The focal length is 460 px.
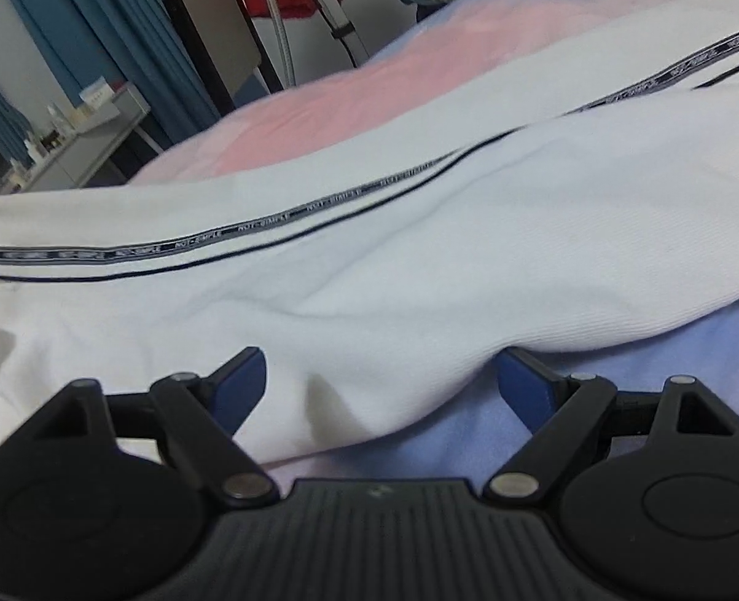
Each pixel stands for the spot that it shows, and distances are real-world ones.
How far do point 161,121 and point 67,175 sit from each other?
0.684 m

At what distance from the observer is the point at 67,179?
130.6 centimetres

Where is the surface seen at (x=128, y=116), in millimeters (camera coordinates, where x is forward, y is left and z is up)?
(1612, 1023, 740)

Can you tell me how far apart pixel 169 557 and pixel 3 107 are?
2.154 m

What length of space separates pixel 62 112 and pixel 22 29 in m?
0.590

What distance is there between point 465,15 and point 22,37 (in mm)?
2207

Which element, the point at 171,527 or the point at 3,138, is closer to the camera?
the point at 171,527

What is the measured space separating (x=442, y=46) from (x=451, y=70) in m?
0.056

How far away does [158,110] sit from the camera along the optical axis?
181.0cm

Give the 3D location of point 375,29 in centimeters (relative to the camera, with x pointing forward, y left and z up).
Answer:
(154.6, -1.8, 104.2)

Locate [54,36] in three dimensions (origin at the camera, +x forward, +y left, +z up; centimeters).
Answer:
(150.0, 150.8, 117.9)

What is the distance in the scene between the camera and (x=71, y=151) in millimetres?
1331

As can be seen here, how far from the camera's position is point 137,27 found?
4.987ft

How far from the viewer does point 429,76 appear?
0.442 m

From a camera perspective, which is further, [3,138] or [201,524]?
[3,138]

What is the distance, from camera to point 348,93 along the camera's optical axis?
505 millimetres

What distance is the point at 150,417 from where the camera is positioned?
0.284 feet

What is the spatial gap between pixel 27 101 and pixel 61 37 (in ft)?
1.143

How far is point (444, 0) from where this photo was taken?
1.171 metres

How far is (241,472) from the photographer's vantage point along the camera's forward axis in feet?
0.219
